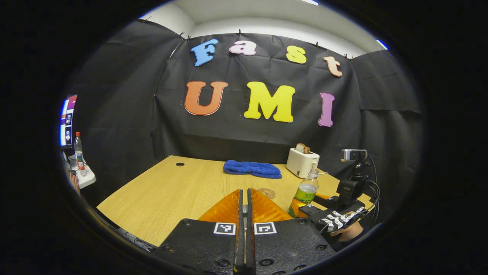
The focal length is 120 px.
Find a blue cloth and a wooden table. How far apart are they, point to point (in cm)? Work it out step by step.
Blue cloth: pixel (251, 169), depth ≈ 63.6 cm
Wooden table: pixel (171, 187), depth ≈ 38.9 cm
Offset in the image plane ≈ 33.4 cm
Depth offset = 63.6 - 38.9 = 24.7 cm
Distance = √(offset in the image plane² + depth offset²) = √(33.4² + 24.7²) = 41.5 cm
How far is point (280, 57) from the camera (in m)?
0.73
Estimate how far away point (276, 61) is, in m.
0.74
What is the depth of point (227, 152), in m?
0.78
